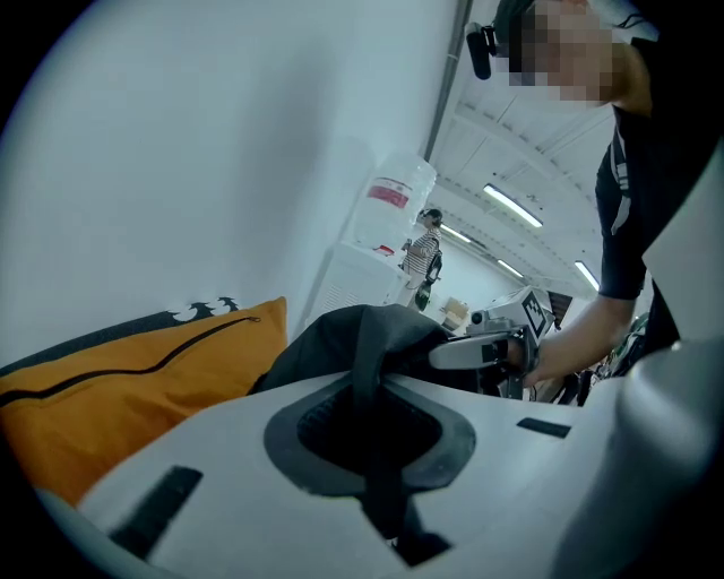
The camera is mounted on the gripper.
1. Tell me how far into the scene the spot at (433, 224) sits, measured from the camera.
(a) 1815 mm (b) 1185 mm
(a)
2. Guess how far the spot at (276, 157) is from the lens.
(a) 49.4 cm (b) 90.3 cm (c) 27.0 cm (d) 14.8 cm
(c)
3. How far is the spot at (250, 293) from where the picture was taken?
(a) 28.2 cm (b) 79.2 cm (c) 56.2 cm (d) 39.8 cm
(d)
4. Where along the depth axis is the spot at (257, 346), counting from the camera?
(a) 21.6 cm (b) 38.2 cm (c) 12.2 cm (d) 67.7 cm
(a)
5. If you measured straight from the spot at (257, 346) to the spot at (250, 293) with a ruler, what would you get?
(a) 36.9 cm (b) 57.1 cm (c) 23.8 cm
(c)
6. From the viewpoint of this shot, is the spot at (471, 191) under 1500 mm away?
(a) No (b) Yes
(a)
